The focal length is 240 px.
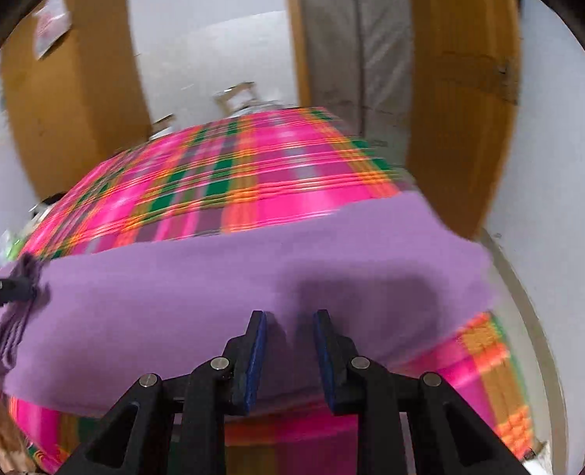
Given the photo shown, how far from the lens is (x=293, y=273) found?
14.9 centimetres

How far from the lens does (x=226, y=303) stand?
136mm

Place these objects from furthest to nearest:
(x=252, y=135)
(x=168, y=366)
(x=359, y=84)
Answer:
(x=359, y=84)
(x=252, y=135)
(x=168, y=366)

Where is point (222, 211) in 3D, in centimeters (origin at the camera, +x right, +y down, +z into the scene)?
(-7.0, -2.6, 23.5)

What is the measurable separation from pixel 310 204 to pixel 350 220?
0.196 feet

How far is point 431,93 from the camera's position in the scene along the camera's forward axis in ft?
3.65

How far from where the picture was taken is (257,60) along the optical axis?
3.561ft

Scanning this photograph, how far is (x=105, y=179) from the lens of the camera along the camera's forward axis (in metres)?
0.42

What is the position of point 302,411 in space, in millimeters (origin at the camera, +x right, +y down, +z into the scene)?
(5, 85, 95)

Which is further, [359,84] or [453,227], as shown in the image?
[359,84]

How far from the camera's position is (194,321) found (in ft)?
0.42

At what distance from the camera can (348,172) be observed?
27.5cm

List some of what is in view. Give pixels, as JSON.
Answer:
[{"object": "plastic-covered doorway", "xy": [355, 47]}]

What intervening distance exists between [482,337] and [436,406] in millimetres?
96

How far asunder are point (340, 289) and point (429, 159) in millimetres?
1571

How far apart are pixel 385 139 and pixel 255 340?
1.94 meters

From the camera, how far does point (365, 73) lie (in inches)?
52.92

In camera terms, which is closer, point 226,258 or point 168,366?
point 168,366
